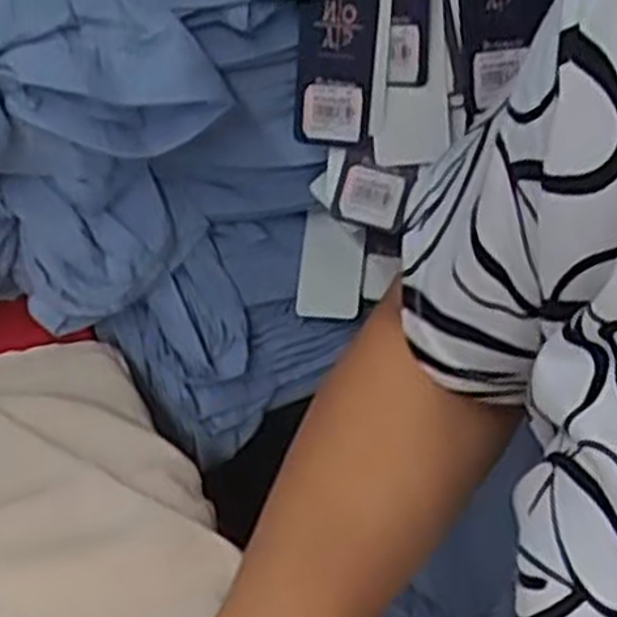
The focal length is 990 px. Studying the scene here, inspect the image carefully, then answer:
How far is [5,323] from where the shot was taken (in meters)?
0.619

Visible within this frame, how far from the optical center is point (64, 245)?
0.583 metres

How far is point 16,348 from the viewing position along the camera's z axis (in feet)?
1.994

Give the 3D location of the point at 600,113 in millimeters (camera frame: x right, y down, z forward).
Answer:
(75, -50, 261)

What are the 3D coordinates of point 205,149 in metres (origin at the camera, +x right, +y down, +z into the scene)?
(-0.066, -0.102, 0.643)

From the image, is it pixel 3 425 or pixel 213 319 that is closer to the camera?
pixel 3 425

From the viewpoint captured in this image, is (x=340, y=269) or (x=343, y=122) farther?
(x=340, y=269)

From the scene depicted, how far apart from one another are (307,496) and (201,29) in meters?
0.309

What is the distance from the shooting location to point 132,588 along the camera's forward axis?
0.467 m

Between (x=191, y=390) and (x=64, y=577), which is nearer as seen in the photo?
(x=64, y=577)

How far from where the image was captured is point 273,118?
642 mm

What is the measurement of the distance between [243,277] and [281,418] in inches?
4.59

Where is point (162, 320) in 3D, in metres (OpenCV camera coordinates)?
(-0.098, 0.009, 0.664)

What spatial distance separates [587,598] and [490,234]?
125 mm

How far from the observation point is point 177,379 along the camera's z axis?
672 millimetres

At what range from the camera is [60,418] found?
0.558 metres

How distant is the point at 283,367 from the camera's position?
721mm

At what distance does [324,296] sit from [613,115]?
0.449 metres

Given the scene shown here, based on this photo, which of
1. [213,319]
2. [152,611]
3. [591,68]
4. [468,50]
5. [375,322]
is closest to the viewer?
[591,68]

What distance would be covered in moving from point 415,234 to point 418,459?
3.50 inches

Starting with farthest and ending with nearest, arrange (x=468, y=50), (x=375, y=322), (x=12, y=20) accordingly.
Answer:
(x=468, y=50) → (x=12, y=20) → (x=375, y=322)

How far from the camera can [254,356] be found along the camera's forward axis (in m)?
0.707

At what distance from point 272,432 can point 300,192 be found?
0.599 ft
